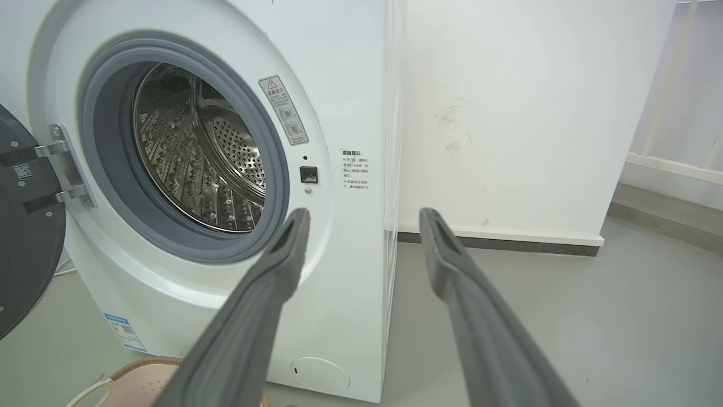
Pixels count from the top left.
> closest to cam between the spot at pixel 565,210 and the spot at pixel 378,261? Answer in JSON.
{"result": "spot at pixel 378,261"}
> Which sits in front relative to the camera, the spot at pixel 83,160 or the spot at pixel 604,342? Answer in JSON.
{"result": "spot at pixel 83,160"}
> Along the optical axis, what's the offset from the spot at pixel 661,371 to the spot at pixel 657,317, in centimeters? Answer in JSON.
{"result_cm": 12.5}
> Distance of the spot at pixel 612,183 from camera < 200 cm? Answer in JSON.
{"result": true}
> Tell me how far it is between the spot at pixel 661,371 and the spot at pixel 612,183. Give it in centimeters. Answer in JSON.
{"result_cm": 50.2}
